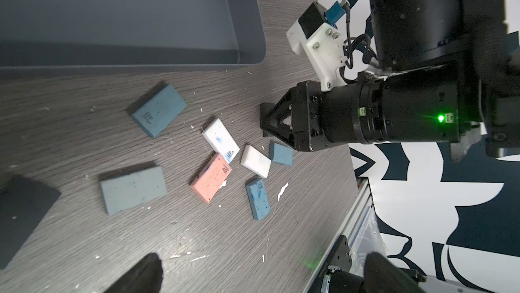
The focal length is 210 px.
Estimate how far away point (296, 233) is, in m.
0.35
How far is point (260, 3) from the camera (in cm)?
32.9
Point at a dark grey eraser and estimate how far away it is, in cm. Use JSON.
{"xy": [132, 189], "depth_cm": 16.9}
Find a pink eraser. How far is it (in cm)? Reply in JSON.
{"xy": [212, 176], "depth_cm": 22.6}
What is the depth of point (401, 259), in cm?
63.7
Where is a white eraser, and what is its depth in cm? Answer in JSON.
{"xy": [216, 135], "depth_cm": 23.6}
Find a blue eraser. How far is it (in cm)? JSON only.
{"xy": [153, 117], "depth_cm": 18.6}
